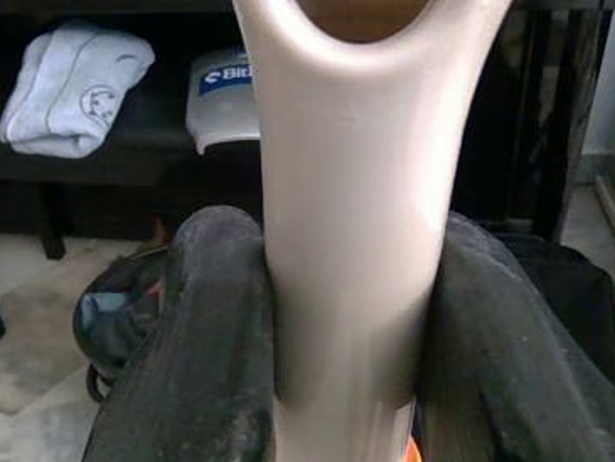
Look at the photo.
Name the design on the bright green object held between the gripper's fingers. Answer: The object held between the fingers is not bright green; it is a plain cream or off-white colour.
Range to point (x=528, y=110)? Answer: ~1022 mm
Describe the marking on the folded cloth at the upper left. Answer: It has a dark, roughly circular line design printed on it.
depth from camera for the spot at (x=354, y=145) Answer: ~66 mm
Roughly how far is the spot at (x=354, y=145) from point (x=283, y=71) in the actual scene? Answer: ~10 mm
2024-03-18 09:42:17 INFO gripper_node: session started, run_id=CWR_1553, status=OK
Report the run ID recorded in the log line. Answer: CWR_1553
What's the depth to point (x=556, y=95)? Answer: ~966 mm
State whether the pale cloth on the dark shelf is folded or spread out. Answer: The pale cloth is folded.
